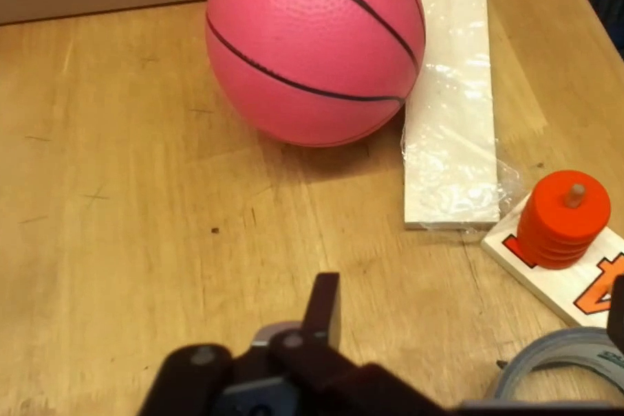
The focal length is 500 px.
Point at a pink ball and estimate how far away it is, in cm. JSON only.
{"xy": [316, 31], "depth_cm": 22.8}
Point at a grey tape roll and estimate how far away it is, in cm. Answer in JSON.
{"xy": [583, 347], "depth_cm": 22.2}
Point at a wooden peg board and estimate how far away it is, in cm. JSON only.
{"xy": [570, 289], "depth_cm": 26.0}
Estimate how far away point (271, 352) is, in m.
0.112
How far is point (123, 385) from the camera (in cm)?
26.4
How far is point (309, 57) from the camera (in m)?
0.232
